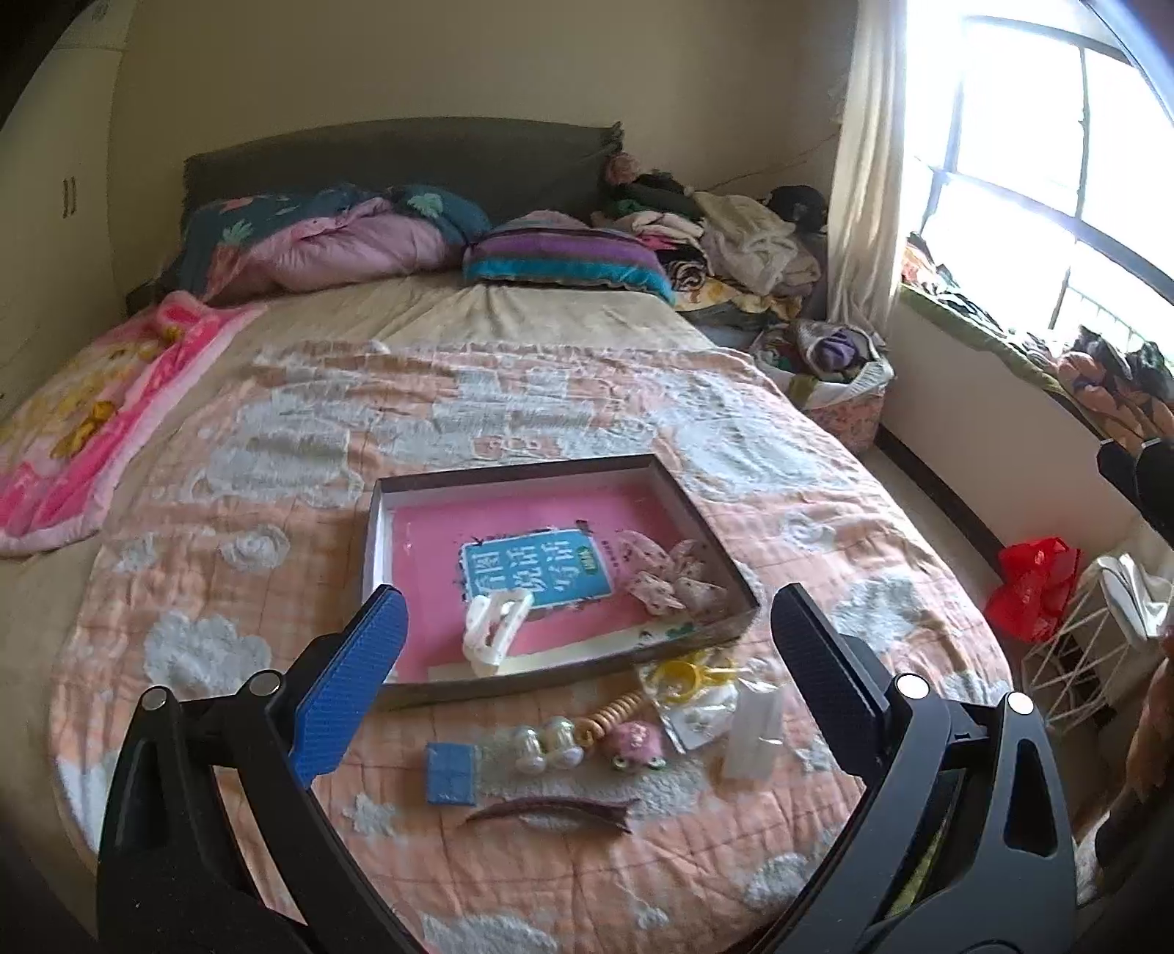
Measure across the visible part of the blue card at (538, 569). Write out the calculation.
Real span ~ 12.3 cm
Opposite edges: (465, 582), (601, 559)
Span in the image = sqrt((601 - 465)**2 + (582 - 559)**2) = 138 px
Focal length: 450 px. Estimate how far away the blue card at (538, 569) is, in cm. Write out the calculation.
Depth = focal length * real span / span in the image = 450 * 12.3 / 138 = 40.1 cm
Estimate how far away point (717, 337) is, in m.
1.71
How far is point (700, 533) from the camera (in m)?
0.43
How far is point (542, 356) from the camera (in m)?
0.79
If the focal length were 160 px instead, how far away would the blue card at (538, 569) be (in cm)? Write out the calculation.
Depth = focal length * real span / span in the image = 160 * 12.3 / 138 = 14.3 cm
